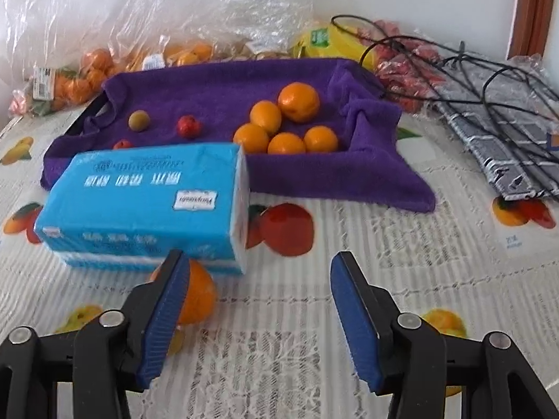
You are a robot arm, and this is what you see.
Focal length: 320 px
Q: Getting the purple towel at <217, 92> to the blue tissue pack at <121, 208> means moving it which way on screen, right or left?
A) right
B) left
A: B)
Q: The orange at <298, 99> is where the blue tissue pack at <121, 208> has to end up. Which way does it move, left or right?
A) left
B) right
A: B)
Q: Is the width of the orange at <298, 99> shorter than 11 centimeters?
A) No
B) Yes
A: B)
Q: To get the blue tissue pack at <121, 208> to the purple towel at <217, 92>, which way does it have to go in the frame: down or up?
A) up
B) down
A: A)
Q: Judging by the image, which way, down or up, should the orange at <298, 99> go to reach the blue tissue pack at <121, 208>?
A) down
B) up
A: A)
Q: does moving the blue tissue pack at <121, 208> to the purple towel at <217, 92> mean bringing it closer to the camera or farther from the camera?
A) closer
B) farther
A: B)
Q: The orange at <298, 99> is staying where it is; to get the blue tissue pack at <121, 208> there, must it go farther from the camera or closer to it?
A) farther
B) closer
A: A)
